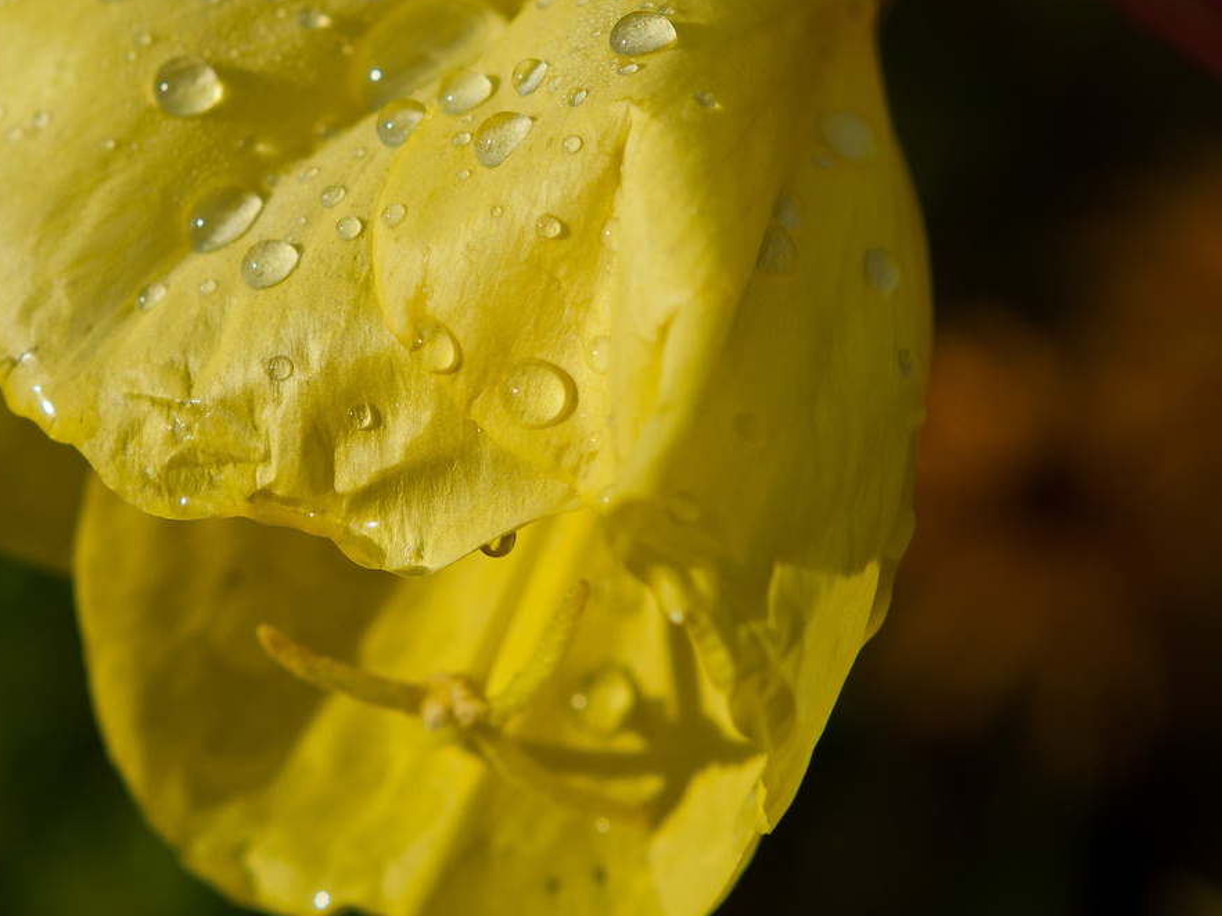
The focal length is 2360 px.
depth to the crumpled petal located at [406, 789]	3.5 in
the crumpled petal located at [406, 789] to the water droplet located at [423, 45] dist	1.1 in
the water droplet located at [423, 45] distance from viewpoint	3.1 in
